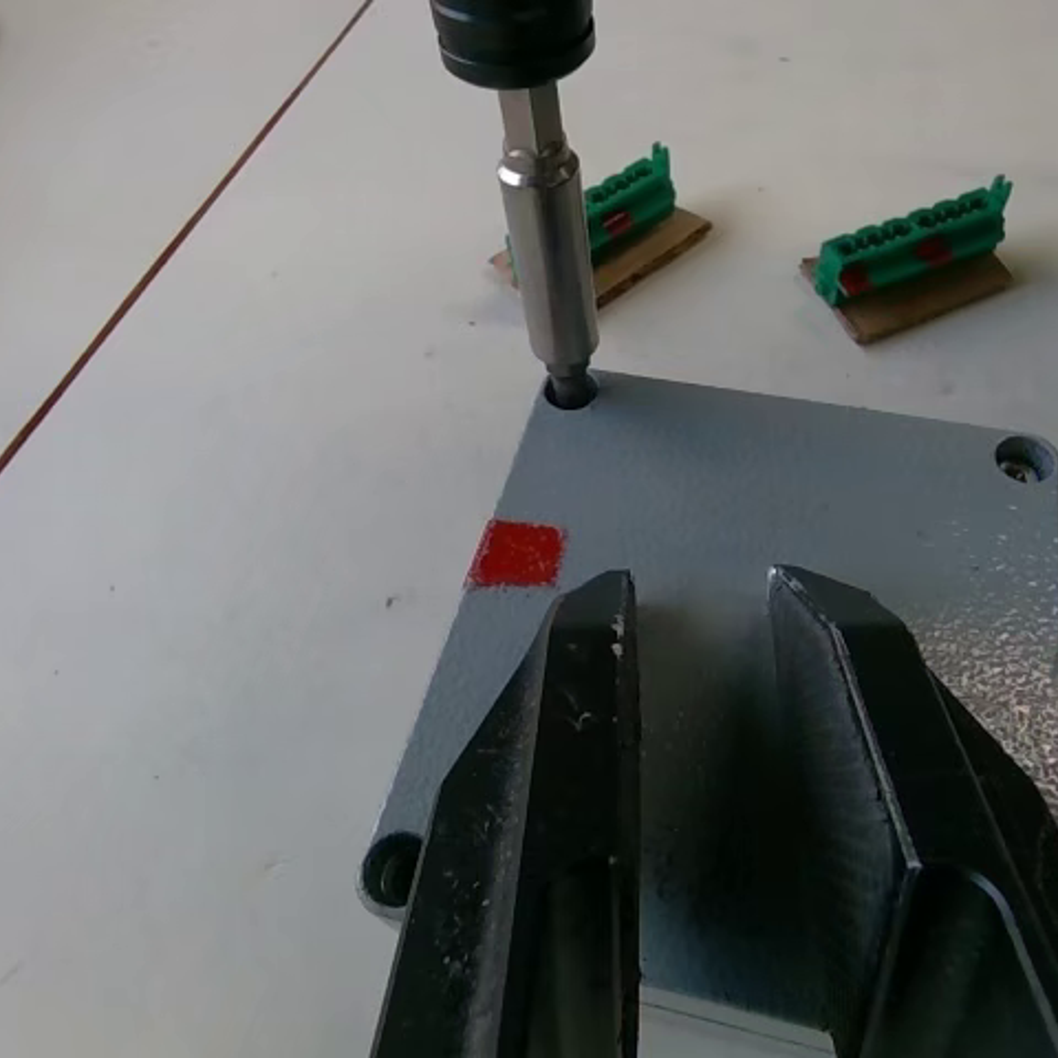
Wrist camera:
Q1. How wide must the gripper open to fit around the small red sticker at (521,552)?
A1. 1.1 centimetres.

